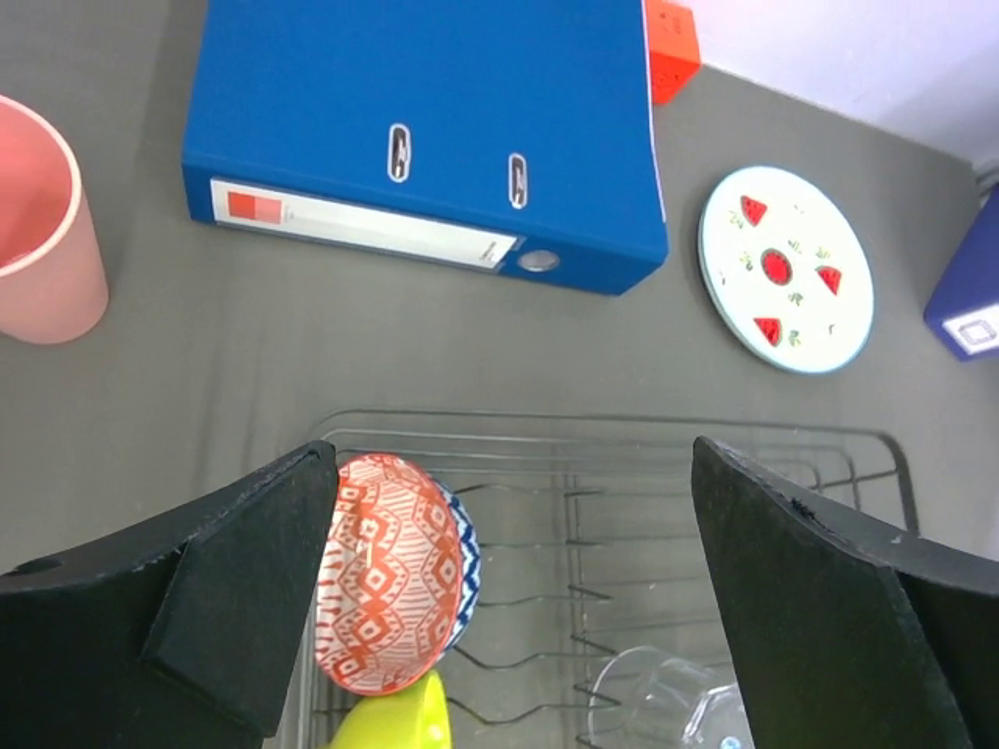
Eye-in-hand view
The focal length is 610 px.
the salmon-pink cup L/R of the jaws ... left
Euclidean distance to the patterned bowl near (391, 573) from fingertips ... 16.5 centimetres
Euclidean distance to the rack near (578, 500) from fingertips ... 31.1 centimetres
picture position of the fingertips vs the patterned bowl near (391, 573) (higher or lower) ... higher
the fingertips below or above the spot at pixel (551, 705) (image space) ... above
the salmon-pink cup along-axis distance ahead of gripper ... 12.1 centimetres
